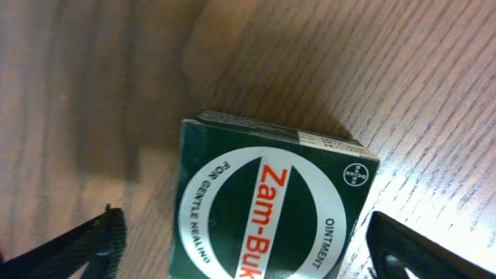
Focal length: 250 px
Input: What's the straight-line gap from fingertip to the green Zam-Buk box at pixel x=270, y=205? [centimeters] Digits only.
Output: 2.1
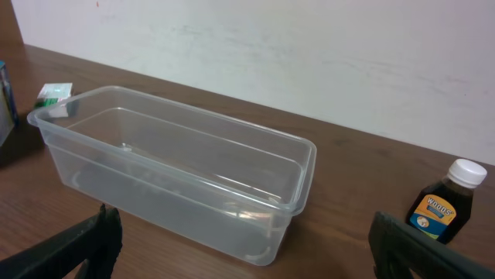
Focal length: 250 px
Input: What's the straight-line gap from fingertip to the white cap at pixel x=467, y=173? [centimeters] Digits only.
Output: 29.4
